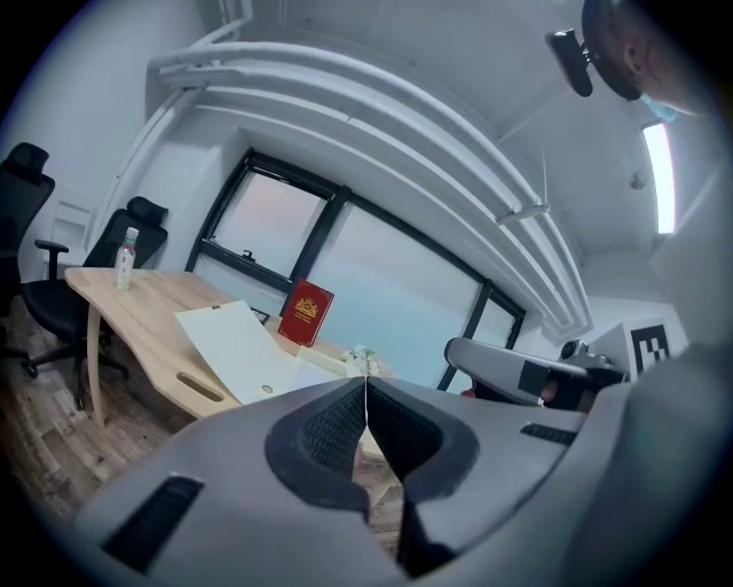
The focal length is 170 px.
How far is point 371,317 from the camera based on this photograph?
1.457m

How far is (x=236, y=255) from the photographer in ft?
3.778

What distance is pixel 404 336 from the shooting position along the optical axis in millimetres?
1540

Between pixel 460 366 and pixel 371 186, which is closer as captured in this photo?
pixel 460 366

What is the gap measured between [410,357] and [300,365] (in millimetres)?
1250

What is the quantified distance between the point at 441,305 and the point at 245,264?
5.708 feet

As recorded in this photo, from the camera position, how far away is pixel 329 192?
1231 mm

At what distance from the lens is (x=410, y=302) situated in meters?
1.525

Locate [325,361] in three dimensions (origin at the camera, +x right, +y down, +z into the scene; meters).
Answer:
(-0.146, 0.252, 0.612)

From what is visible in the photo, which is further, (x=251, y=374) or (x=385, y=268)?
(x=385, y=268)

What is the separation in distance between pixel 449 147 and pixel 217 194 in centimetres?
165.3

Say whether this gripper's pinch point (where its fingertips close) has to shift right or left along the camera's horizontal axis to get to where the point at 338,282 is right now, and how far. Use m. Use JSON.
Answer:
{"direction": "left", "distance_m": 0.222}

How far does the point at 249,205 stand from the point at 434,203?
145.0 cm

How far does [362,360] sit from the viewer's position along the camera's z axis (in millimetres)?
753

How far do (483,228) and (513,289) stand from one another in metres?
0.791

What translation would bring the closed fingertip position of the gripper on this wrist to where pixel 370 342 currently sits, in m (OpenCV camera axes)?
(0.039, 0.366, 1.363)

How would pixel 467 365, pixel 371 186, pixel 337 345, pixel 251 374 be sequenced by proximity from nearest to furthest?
pixel 467 365 < pixel 251 374 < pixel 337 345 < pixel 371 186

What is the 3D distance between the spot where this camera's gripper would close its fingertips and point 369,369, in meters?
0.694

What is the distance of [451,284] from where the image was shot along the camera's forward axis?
1.615 metres

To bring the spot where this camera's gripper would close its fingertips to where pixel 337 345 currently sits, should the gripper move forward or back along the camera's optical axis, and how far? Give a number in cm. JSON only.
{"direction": "forward", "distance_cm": 84.7}

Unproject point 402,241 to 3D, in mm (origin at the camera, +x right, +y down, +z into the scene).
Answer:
(329, -464, 1470)

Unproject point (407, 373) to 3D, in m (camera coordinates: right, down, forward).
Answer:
(0.409, 0.772, 1.578)

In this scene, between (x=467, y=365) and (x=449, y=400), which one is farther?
(x=467, y=365)

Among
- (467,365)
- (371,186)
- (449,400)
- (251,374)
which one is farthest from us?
(371,186)

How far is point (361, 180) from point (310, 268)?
73.9 centimetres

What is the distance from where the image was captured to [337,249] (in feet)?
4.451

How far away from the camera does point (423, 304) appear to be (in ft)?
5.107
